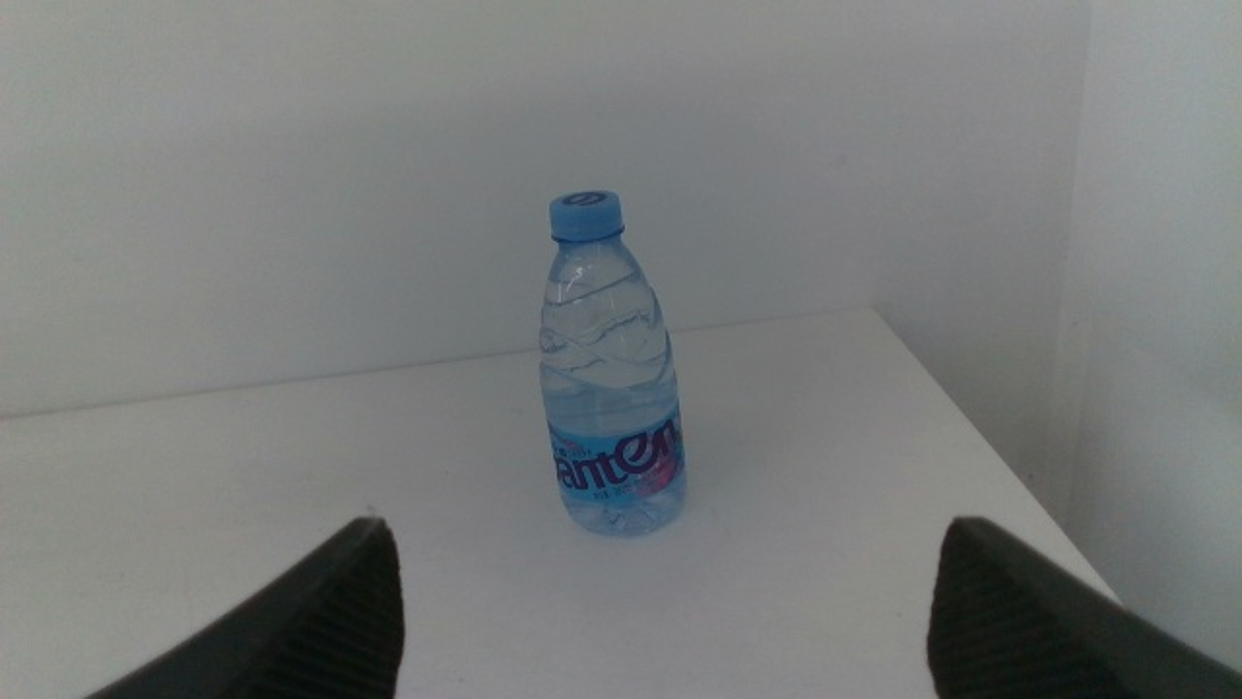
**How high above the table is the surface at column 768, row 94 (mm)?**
168 millimetres

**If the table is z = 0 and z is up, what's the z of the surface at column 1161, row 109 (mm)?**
150 millimetres

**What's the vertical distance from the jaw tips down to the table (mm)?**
186 millimetres

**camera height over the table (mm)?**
264 millimetres

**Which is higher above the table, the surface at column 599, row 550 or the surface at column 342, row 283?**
the surface at column 342, row 283

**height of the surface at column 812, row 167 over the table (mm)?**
115 millimetres

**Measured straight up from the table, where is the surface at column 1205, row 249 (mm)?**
82 millimetres

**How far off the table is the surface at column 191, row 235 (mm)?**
115 millimetres

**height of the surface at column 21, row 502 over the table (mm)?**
0 millimetres

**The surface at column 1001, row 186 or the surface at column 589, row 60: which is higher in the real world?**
the surface at column 589, row 60

